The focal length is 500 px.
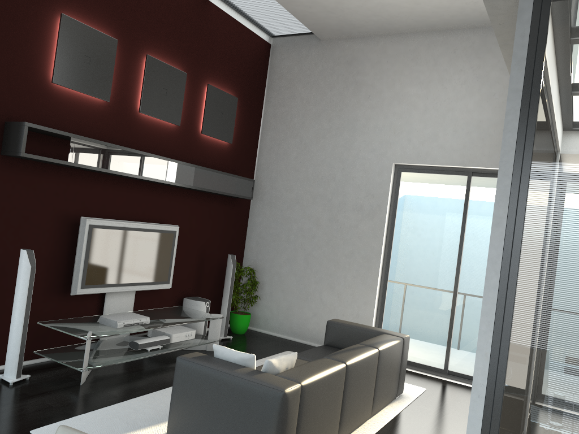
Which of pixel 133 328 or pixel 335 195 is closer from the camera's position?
pixel 133 328

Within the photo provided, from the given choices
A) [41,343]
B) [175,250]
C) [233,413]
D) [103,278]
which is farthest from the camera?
[175,250]

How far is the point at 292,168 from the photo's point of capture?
7.63 meters

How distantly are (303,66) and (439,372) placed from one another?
4783 mm

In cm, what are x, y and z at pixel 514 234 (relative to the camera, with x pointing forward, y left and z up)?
(185, -83, -7)

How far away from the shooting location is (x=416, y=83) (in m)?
6.77

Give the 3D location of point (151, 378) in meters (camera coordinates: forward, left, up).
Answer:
(4.95, 1.37, -1.60)

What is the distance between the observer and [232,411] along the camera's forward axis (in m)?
3.26

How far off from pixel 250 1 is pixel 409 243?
3900 millimetres

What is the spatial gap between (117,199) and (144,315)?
4.52 ft

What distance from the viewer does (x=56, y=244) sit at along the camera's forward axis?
5.07m

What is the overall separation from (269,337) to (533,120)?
6.07 m

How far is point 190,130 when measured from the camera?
6602 mm

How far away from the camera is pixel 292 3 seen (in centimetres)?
642

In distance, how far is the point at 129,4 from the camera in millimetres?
5541

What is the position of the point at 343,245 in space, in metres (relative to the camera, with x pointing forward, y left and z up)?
(7.12, -0.77, -0.41)

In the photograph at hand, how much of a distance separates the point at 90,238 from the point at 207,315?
181 cm

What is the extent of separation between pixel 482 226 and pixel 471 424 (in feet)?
15.9

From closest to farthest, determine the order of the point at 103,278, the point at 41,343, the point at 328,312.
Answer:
the point at 41,343, the point at 103,278, the point at 328,312

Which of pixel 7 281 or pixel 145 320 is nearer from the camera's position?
pixel 7 281

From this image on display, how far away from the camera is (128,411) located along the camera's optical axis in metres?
4.09

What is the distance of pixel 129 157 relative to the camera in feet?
17.7

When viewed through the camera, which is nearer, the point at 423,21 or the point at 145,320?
the point at 145,320
